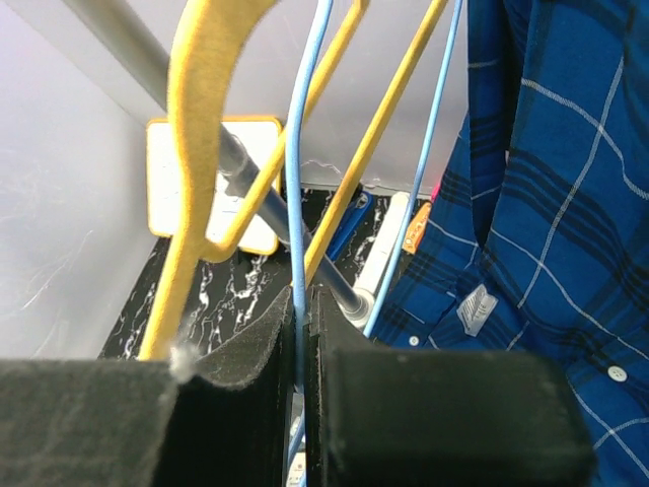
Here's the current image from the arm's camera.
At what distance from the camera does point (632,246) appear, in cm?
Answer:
19.3cm.
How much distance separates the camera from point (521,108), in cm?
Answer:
22.1cm.
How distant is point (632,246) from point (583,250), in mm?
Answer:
45mm.
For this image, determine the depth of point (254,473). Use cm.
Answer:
6.5cm.
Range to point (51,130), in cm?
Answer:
61.8cm.
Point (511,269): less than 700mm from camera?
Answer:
Yes.
